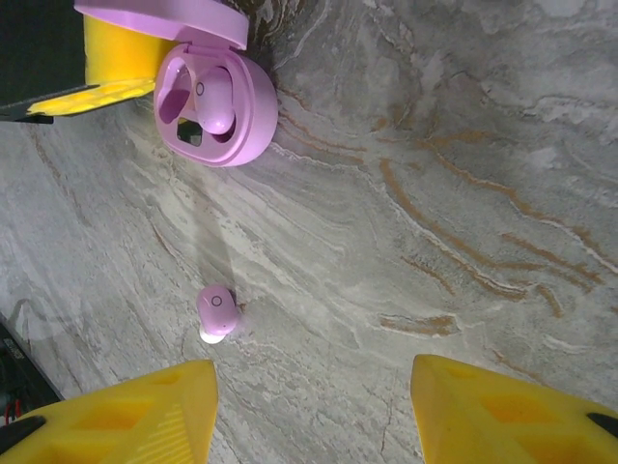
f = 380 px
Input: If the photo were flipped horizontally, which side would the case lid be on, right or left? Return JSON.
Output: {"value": "right"}
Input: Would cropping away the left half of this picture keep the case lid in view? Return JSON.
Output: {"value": "no"}
